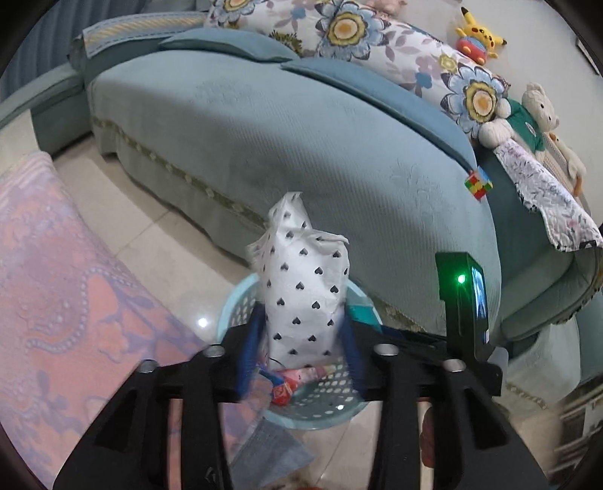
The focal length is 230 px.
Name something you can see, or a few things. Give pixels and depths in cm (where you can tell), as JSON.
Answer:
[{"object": "clear plastic bag", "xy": [271, 448]}, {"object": "pink rug", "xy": [56, 283]}, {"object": "light blue perforated basket", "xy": [234, 301], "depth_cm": 31.8}, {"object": "teal sofa", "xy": [301, 143], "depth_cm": 35.3}, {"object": "colour cube", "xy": [478, 185], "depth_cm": 41.9}]

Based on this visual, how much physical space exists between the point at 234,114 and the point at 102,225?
594mm

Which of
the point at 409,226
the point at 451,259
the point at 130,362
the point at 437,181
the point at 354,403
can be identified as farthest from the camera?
the point at 437,181

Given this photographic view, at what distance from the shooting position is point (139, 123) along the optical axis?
46.0 cm

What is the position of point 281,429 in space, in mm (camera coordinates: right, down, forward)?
(-15, 130, 130)

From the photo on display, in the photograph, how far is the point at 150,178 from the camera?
23.50 inches

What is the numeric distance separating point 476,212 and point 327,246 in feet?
1.541

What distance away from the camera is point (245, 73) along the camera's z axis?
0.465 m

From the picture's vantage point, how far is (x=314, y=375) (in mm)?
426

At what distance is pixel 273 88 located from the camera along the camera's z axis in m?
0.433

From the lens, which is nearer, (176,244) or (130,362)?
(130,362)

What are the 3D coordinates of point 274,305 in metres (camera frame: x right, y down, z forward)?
(-0.014, 0.028, 0.112)

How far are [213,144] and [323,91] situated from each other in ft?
1.017

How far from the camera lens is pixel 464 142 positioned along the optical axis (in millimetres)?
514

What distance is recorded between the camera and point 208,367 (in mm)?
67

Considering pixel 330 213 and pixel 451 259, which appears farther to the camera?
pixel 330 213

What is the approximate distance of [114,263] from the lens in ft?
0.528

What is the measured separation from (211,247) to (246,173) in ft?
0.998
